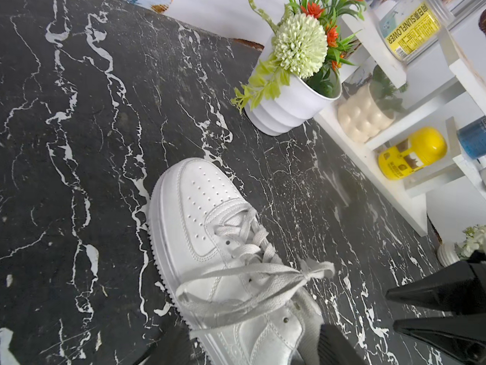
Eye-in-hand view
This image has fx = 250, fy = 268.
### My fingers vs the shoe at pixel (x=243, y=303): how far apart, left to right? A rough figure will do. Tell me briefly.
Probably 1 cm left.

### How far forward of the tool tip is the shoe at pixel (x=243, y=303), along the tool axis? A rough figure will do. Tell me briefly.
I'd say 8 cm.

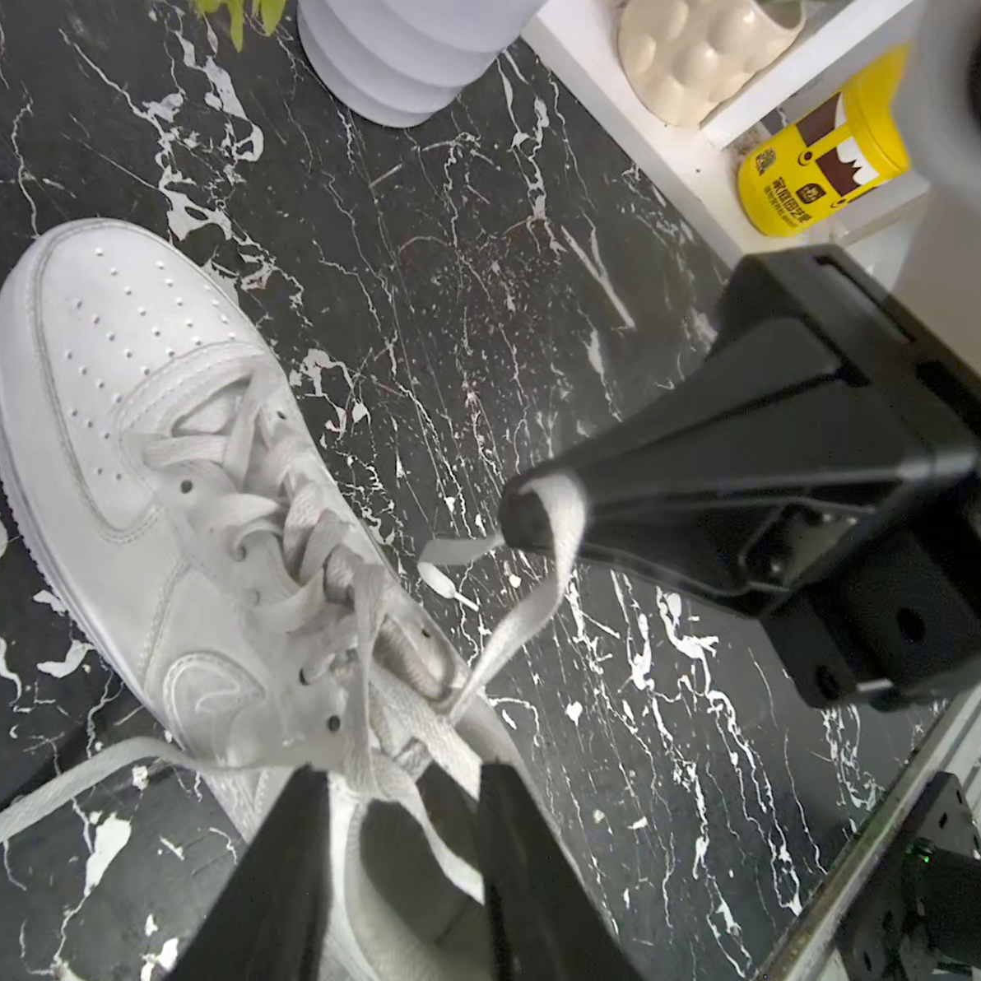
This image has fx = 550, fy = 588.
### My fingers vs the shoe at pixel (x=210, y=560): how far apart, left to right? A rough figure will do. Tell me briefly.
Probably 6 cm left.

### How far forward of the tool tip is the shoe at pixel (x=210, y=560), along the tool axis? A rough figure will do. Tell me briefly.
I'd say 7 cm.

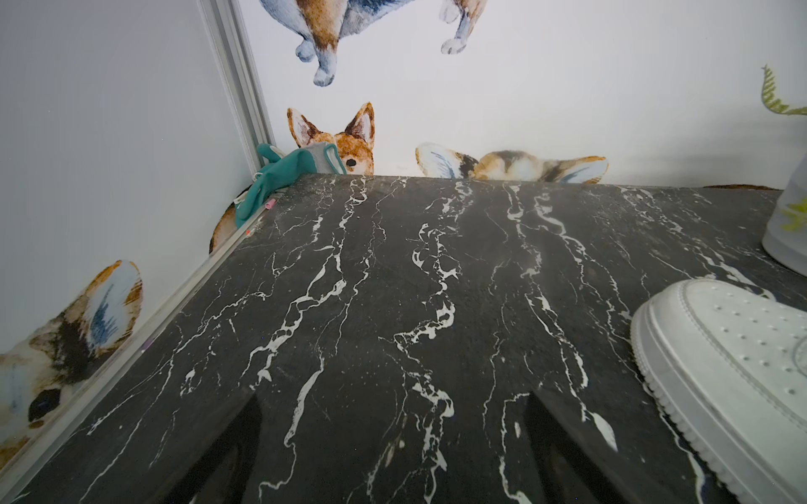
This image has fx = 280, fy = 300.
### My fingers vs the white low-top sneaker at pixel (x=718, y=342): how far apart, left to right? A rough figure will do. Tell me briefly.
Probably 20 cm right.

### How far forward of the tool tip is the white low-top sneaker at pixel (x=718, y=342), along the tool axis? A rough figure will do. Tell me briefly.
I'd say 7 cm.

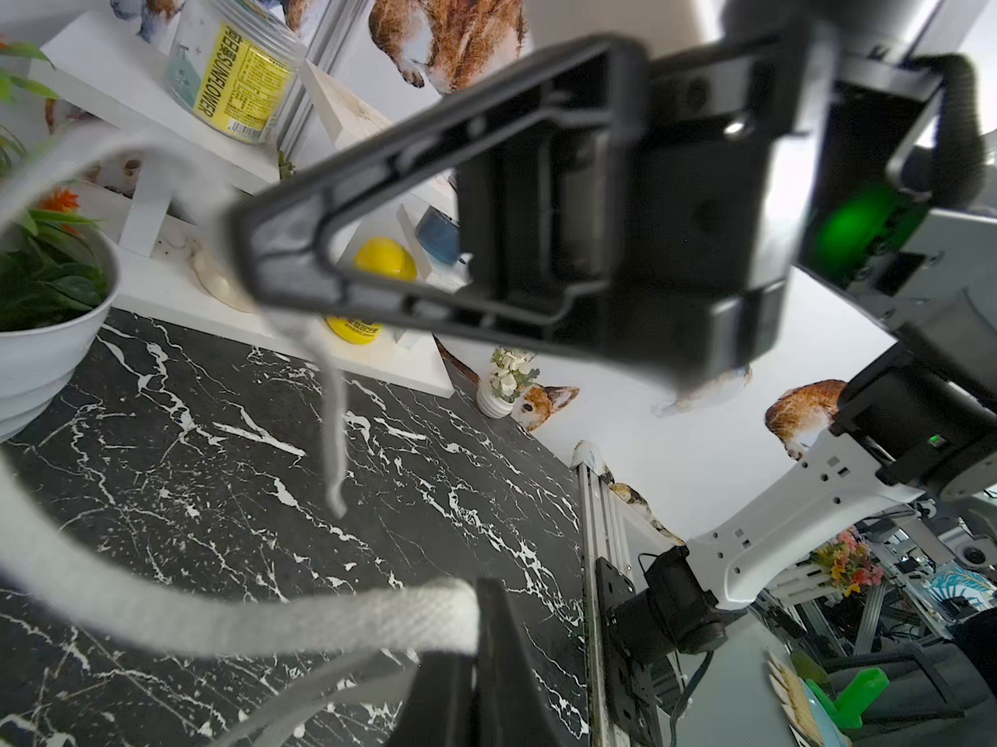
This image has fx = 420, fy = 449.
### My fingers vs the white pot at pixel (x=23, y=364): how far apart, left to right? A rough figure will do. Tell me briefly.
Probably 22 cm left.

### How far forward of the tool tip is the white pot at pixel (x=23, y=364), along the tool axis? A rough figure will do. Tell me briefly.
I'd say 12 cm.

